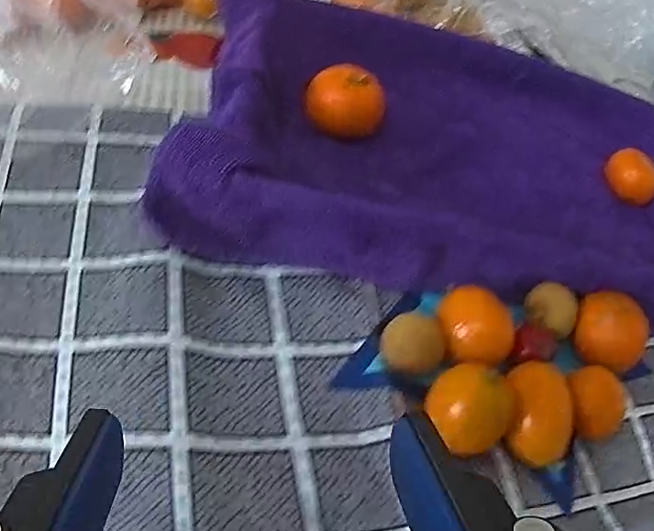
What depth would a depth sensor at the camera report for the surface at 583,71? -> 17 in
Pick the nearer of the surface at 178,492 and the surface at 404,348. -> the surface at 178,492
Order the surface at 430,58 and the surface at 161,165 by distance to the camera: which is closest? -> the surface at 161,165
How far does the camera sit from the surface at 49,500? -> 3 in
